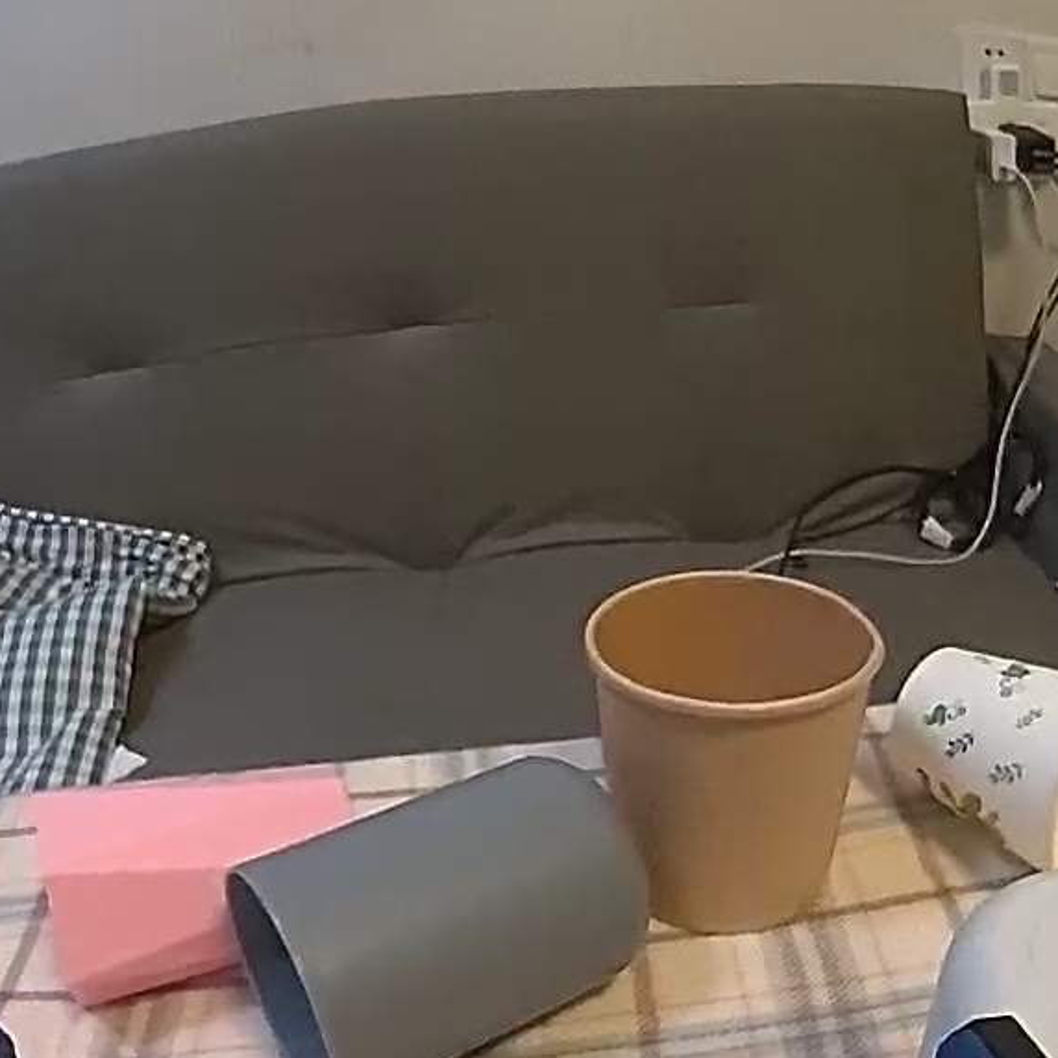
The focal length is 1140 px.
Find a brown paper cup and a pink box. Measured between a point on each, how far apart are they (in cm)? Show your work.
Brown paper cup: at (692, 709), depth: about 30.4 cm
Pink box: at (137, 859), depth: about 31.5 cm
Difference in the image plane: about 16.1 cm
Depth difference = 31.5 - 30.4 = 1.1 cm
Distance = sqrt(difference in the image plane^2 + depth difference^2) = sqrt(16.1^2 + 1.1^2) = 16.1 cm
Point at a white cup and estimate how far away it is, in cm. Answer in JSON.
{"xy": [1051, 759], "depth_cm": 32.0}
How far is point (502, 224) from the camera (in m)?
1.014
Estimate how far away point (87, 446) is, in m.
1.072
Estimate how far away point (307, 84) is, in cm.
103.4
